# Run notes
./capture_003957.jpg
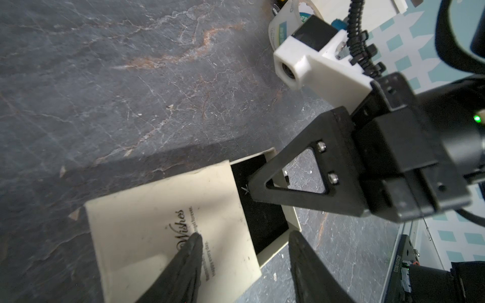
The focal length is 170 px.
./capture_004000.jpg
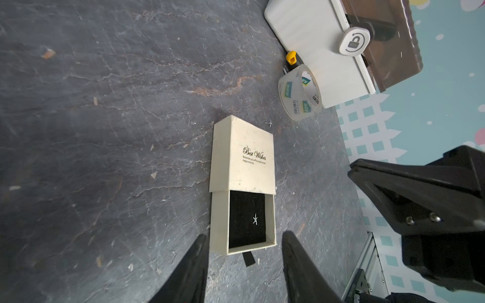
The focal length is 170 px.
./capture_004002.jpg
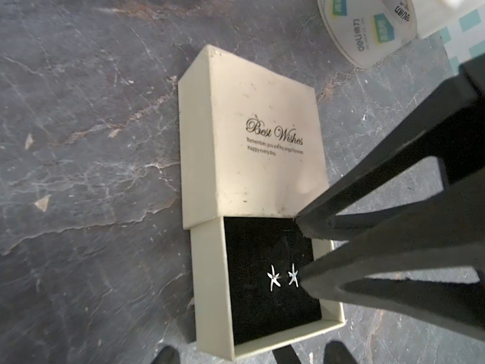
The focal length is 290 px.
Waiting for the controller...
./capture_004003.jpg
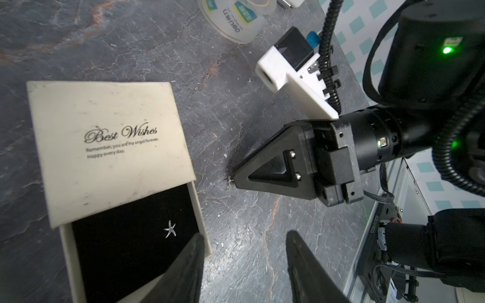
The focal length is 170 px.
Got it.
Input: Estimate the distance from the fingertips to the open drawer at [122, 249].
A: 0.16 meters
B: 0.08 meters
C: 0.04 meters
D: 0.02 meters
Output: B
